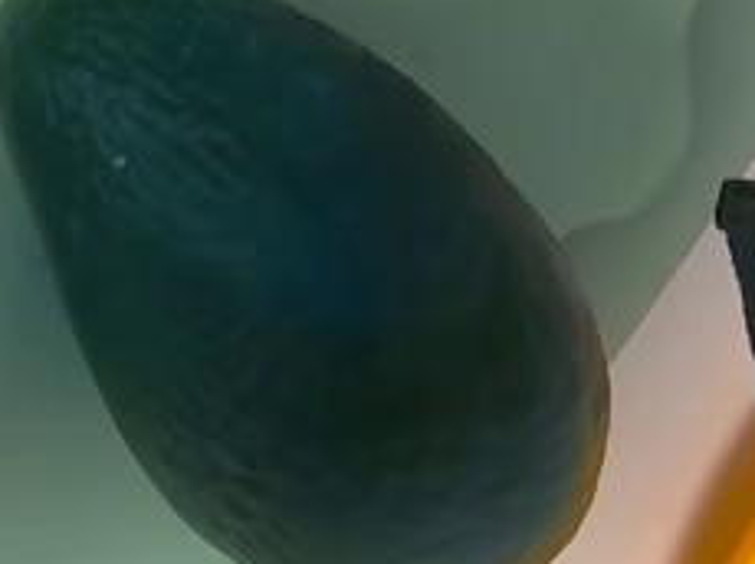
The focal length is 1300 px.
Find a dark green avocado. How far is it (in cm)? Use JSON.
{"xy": [339, 339], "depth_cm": 14.6}
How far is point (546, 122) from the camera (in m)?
0.210
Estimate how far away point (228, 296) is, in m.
0.149
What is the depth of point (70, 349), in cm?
18.8
